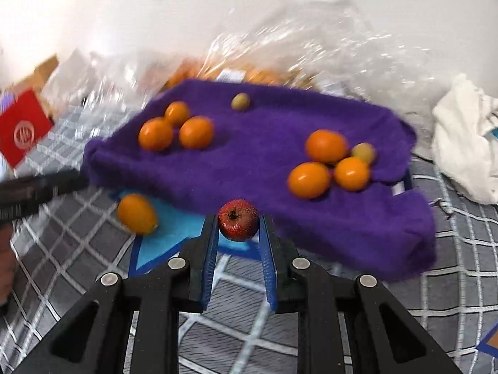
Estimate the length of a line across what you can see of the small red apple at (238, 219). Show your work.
Real size ≈ 2.3 cm
Edges: (238, 199), (238, 241)
Size in pixels = 241 − 199 = 42 px
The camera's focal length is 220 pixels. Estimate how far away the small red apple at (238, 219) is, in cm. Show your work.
Distance = focal length × real size / size in pixels = 220 × 2.3 / 42 = 12.0 cm
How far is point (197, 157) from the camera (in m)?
0.248
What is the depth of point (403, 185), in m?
0.174
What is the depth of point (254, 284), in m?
0.144
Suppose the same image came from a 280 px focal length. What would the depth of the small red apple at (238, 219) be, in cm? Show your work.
Distance = focal length × real size / size in pixels = 280 × 2.3 / 42 = 15.3 cm
